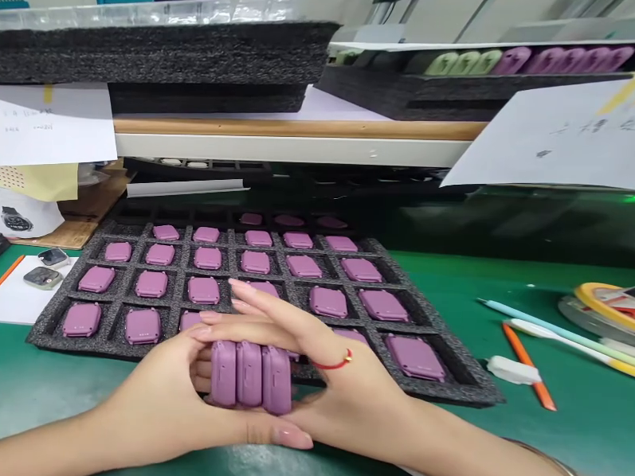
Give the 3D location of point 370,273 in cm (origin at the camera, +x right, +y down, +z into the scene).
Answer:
(6.1, 6.3, 42.7)

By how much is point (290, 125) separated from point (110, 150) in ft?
0.571

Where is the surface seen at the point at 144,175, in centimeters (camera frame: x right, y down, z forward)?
(-37.5, -21.6, 53.5)

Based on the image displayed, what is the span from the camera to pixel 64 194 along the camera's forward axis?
0.709 ft

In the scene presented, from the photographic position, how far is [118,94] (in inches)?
7.96

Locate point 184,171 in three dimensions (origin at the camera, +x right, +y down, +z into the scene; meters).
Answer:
(-0.280, -0.219, 0.569)

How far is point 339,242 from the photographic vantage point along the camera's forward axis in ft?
1.550

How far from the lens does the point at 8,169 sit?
178 mm

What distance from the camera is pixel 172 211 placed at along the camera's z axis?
41.6 cm

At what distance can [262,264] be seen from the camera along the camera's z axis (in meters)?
0.376

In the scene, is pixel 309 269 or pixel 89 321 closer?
pixel 89 321

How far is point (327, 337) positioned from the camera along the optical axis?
0.154 meters

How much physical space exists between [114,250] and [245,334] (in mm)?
265

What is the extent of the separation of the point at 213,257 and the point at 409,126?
262mm

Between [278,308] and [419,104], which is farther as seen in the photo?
[419,104]

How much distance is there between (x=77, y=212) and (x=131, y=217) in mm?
122

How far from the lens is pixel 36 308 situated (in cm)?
19.2

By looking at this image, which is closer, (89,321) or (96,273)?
(89,321)

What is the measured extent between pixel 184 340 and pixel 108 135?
257 mm

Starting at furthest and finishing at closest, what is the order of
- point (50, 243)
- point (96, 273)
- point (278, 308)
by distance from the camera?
point (50, 243) > point (96, 273) > point (278, 308)

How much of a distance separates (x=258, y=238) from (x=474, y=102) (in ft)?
0.861

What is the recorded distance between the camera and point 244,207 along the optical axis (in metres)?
0.503

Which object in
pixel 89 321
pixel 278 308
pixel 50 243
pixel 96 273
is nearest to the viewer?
pixel 278 308
